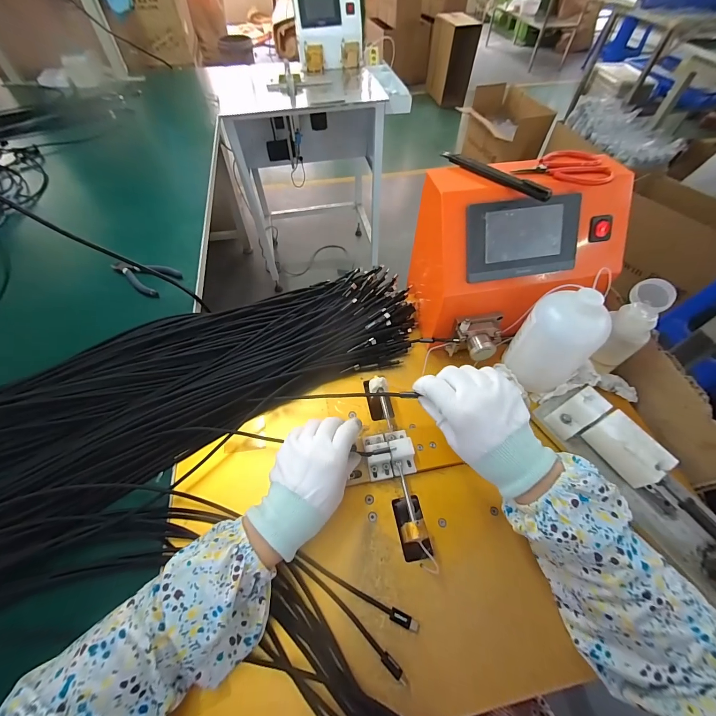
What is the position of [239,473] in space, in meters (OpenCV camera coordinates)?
(-0.139, 0.135, 0.370)

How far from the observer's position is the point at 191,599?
0.250 metres

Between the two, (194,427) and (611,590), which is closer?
(611,590)

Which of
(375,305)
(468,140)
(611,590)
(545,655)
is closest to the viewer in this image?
(611,590)

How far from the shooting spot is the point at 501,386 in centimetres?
28.5

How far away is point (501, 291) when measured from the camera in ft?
1.279

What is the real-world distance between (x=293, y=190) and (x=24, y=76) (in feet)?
3.989

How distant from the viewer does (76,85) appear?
107.5 centimetres

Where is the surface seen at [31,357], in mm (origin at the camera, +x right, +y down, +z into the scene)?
(-625, 0, 608)

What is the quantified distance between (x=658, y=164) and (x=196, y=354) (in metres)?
2.028

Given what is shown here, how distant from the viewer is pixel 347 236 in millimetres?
1830

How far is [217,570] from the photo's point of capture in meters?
0.256

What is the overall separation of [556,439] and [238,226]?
1734 mm

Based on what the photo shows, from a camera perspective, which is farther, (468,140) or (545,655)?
(468,140)

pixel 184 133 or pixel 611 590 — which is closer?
pixel 611 590

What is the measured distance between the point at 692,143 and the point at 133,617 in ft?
8.909

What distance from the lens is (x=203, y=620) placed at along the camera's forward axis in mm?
247

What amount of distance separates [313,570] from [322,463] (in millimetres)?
109

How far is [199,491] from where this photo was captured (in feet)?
1.155

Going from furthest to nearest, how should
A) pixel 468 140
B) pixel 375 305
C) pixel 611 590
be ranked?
pixel 468 140 > pixel 375 305 > pixel 611 590

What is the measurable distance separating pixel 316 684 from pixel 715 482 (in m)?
0.460

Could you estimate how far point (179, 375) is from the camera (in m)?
0.411

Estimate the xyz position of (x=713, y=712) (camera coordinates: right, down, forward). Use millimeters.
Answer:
(227, 226, 203)
